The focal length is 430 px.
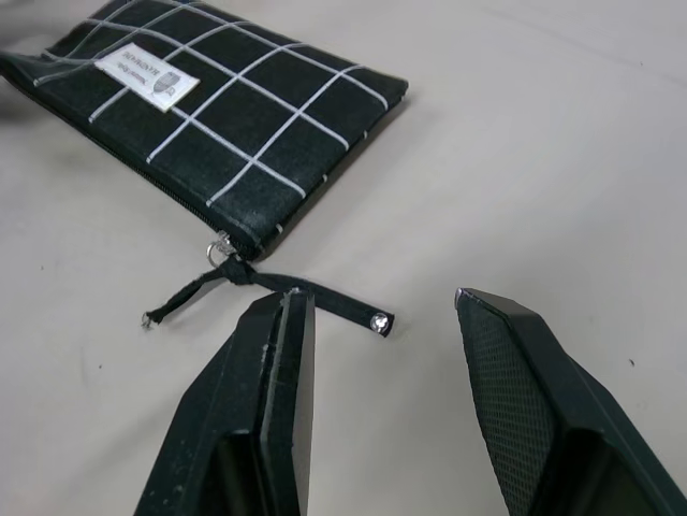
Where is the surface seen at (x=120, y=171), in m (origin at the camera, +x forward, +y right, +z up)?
(0.243, -0.125, 0.050)

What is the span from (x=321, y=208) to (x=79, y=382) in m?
0.132

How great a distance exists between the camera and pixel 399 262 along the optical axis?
19.4cm

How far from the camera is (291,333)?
73mm

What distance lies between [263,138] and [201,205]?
4.8cm

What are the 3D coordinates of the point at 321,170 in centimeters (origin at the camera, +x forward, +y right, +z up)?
(20.4, -0.8, 4.2)

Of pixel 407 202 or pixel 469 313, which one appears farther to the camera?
pixel 407 202

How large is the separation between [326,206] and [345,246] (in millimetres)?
26

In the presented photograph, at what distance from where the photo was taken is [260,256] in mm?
199

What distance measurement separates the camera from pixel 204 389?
64 millimetres

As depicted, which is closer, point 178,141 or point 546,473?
point 546,473

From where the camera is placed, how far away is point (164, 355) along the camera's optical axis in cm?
18.2

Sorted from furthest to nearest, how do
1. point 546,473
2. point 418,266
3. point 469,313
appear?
point 418,266
point 469,313
point 546,473

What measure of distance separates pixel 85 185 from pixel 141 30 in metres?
0.104

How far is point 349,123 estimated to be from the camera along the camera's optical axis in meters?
0.217

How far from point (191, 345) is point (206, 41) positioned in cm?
18.2

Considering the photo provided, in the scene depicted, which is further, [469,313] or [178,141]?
[178,141]

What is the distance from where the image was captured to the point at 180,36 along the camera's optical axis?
0.255 meters

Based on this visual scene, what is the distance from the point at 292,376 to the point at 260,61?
8.71 inches

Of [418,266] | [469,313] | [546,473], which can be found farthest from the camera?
[418,266]

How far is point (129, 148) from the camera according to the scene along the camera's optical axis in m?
0.212

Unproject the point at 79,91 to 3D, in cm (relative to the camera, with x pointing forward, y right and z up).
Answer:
(23.2, -14.3, 9.2)

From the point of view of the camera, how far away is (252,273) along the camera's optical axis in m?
0.189
